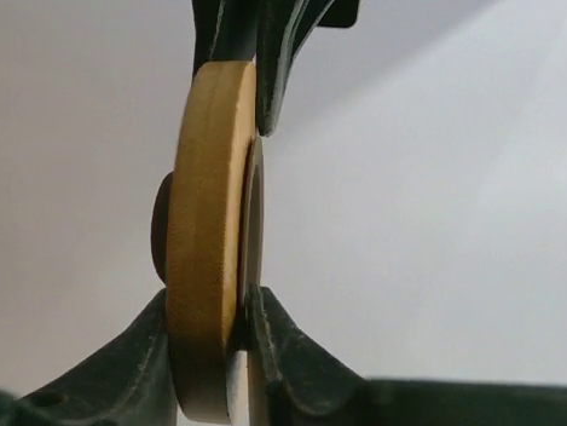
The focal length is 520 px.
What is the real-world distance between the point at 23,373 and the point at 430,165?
54.6 centimetres

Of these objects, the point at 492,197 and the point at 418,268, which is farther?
the point at 492,197

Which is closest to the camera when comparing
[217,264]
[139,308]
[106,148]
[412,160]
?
[217,264]

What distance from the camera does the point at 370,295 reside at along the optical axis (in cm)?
62.9

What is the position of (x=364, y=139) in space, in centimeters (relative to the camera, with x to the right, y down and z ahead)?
(9.9, -9.1, 67.7)

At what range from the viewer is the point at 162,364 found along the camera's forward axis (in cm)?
10.2

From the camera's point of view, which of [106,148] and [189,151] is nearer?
[189,151]

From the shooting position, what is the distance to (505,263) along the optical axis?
26.56 inches

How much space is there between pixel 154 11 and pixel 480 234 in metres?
0.500

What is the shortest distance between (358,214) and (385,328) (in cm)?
13.8

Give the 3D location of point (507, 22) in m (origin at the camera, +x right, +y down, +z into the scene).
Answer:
(0.299, -0.257, 0.763)

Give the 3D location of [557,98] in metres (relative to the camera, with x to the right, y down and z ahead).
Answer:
(0.359, -0.150, 0.748)

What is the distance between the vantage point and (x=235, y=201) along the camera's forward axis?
0.110m

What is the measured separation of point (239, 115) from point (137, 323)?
5.1 centimetres

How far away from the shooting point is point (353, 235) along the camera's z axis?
2.108ft

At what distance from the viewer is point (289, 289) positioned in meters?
0.611

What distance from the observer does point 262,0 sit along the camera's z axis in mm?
153

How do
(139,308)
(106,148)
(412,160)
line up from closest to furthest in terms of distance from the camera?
(139,308) < (106,148) < (412,160)

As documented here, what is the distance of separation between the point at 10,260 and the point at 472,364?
21.72 inches

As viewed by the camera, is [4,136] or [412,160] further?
[412,160]

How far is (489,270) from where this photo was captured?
66.8 cm

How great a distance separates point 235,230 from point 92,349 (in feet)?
1.663

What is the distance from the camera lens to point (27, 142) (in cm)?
59.3
